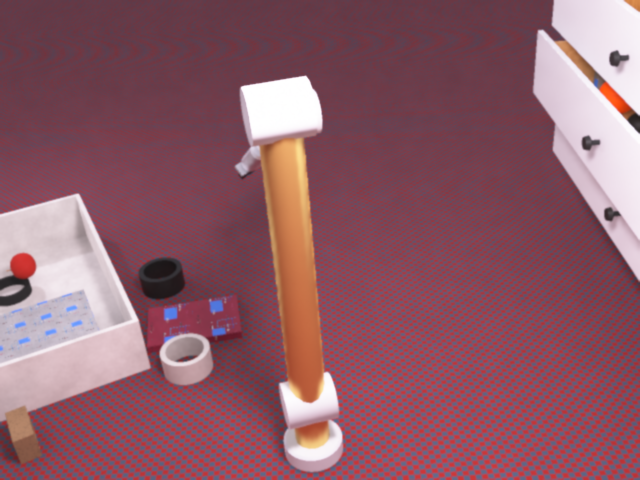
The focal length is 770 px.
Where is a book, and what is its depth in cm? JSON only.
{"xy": [194, 320], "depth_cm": 162.4}
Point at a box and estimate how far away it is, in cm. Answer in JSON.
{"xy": [23, 434], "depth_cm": 132.3}
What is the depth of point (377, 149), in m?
2.292
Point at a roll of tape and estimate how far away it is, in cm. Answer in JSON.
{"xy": [158, 272], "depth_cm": 178.8}
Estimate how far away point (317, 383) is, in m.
1.201
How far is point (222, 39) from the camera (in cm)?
332.5
